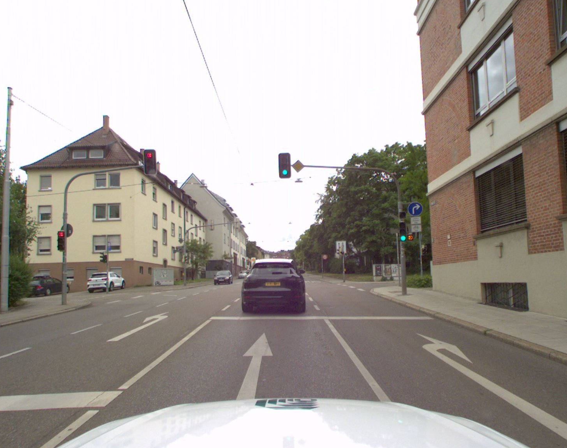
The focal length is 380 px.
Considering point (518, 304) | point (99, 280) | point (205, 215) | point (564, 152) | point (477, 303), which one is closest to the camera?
point (564, 152)

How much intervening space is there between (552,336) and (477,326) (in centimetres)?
150

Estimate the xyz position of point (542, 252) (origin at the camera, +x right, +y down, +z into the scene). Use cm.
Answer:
(644, 72, 939)

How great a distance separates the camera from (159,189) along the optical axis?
4205cm

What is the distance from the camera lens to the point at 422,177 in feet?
72.3

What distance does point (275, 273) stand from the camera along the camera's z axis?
10.8 m

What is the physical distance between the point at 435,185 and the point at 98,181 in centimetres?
3323

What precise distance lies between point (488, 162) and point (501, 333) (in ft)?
21.8

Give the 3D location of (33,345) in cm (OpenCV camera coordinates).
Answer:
(-518, 249, 757)

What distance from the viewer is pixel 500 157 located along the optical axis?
37.5ft

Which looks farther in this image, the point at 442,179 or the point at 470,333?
the point at 442,179

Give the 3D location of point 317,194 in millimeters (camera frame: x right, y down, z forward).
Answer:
(4669, -3877, 52239)

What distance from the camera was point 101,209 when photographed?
125 feet

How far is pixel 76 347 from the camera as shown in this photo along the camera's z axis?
282 inches

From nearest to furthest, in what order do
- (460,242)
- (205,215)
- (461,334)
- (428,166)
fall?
1. (461,334)
2. (460,242)
3. (428,166)
4. (205,215)

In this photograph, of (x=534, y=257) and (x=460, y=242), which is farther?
(x=460, y=242)

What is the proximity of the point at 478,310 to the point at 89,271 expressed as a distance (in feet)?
108

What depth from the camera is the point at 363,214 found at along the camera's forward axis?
1676 inches

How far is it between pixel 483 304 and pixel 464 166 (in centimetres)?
482

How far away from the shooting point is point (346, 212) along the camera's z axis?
4063cm

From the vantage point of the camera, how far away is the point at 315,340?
716 cm

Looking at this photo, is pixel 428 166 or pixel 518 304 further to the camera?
pixel 428 166

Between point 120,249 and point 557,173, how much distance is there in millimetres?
32861
